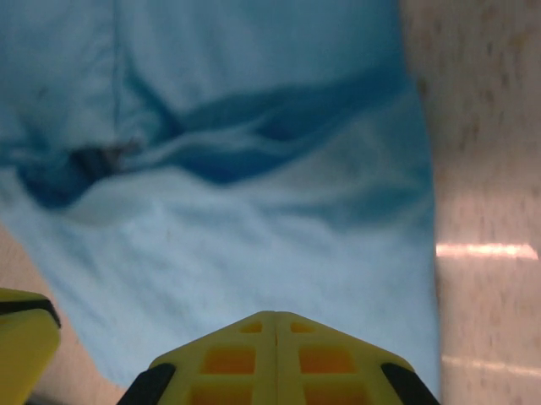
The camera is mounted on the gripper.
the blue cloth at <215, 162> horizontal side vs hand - left
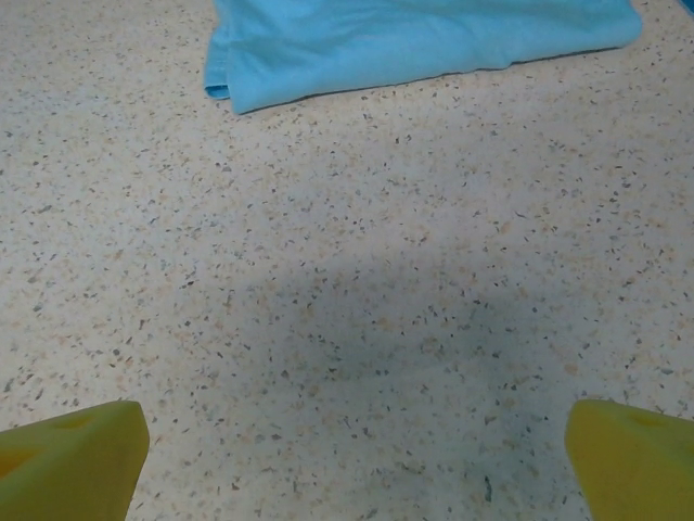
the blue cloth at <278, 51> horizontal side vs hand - left
